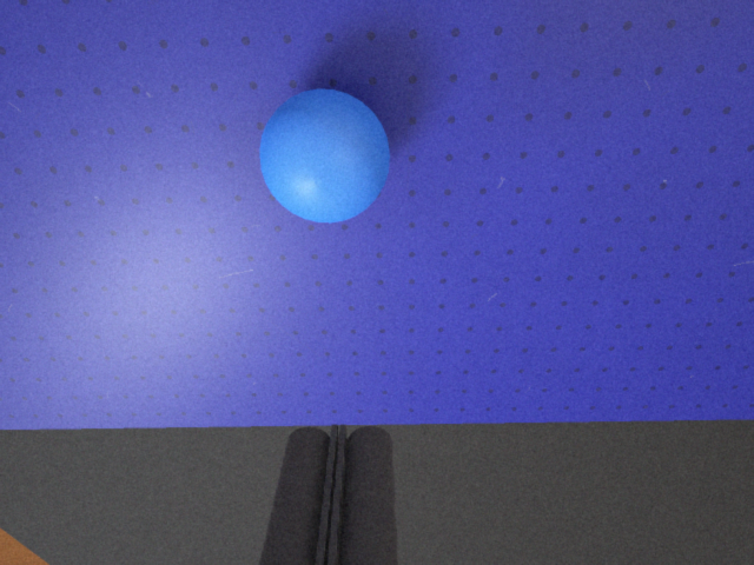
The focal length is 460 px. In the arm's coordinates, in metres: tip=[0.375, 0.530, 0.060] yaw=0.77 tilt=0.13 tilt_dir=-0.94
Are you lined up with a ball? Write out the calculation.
Ball: pixel (324, 155)
Spot straight below the gripper: (358, 250)
Offset right in the image ≈ -0.007 m
Offset up in the image ≈ 0.055 m
Image right, in the arm's axes = (cos(yaw), sin(yaw)) = (cos(0.77), sin(0.77)) = (0.718, 0.696)
Image up, in the arm's axes = (-sin(yaw), cos(yaw)) = (-0.696, 0.718)
Move = offset right * image right + offset up * image up = -0.007 * (0.718, 0.696) + 0.055 * (-0.696, 0.718) = (-0.043, 0.035) m
New position = tip + move = (0.375, 0.530) + (-0.043, 0.035) = (0.332, 0.565) m
Distance to move = sqrt((-0.043)^2 + 0.035^2) = 0.055 m
Lined up (within 0.02 m)? 0.055 >= 0.02, so no
